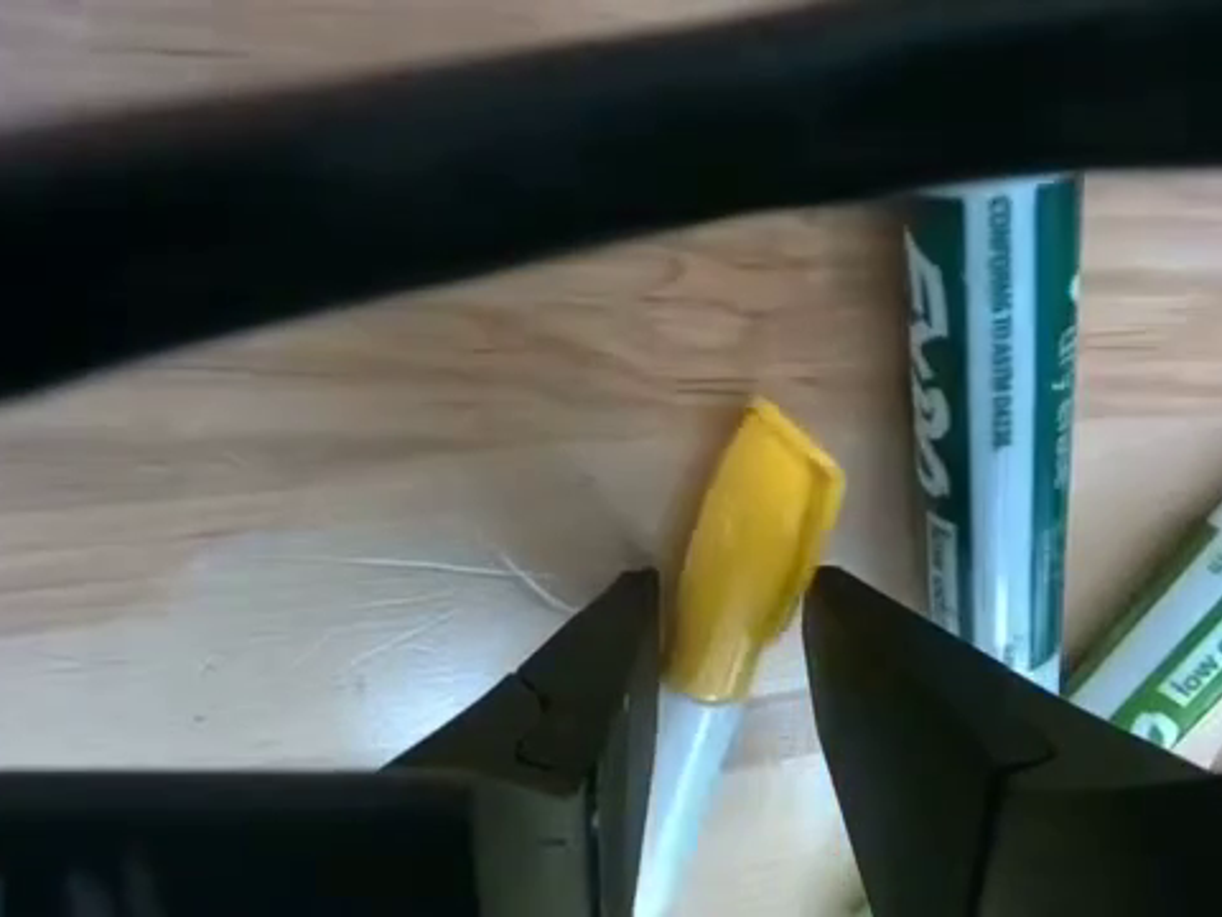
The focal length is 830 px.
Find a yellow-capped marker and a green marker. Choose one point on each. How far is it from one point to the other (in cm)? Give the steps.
Yellow-capped marker: pixel (739, 566), depth ≈ 10.0 cm
Green marker: pixel (986, 383), depth ≈ 8.9 cm
Offset across the image ≈ 3.3 cm
Depth offset = 10.0 − 8.9 = 1.1 cm
Distance = √(offset across the image² + depth offset²) = √(3.3² + 1.1²) = 3.5 cm
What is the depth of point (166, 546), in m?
0.09
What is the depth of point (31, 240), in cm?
6.9
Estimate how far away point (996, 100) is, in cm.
8.6
